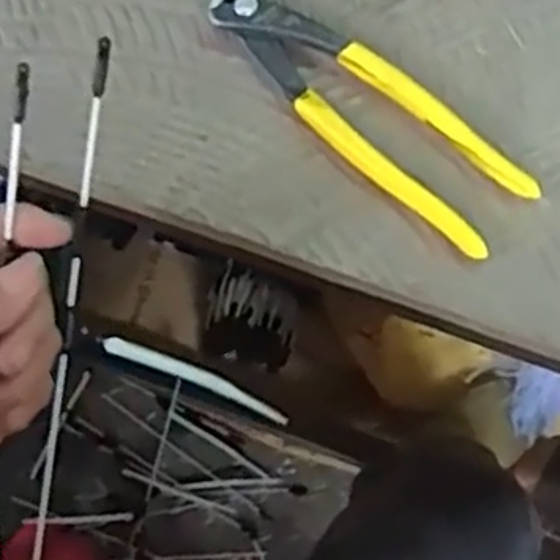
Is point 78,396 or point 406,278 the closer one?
point 406,278

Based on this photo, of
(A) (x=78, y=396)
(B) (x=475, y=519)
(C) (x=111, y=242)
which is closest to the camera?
(B) (x=475, y=519)

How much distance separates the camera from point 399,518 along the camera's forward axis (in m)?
0.56

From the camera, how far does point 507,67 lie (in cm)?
44.5

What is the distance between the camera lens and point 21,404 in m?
0.35

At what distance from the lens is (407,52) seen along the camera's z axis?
1.462 feet

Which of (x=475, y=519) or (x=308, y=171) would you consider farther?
(x=475, y=519)

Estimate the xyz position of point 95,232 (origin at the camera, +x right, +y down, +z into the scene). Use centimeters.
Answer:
(-20.0, -5.1, 103.8)

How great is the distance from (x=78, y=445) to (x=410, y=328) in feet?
1.49

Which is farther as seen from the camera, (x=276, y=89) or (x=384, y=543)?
(x=384, y=543)

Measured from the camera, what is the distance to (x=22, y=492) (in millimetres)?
1195

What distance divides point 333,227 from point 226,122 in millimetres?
69

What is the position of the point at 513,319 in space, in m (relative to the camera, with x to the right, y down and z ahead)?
(0.099, 0.017, 0.404)

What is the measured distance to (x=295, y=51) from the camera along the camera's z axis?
0.43 metres

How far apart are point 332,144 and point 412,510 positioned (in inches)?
9.67

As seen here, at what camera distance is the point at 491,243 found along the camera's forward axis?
0.41 m

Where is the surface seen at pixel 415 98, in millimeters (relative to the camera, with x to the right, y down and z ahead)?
(60, -80, 424)

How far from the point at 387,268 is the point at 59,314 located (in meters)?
0.14

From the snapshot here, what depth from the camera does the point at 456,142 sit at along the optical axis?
1.385 feet

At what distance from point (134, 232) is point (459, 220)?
718mm

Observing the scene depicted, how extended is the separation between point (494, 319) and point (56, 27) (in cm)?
23.7

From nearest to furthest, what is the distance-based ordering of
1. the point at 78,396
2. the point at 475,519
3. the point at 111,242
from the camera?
the point at 475,519 < the point at 111,242 < the point at 78,396

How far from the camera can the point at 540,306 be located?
1.328 feet
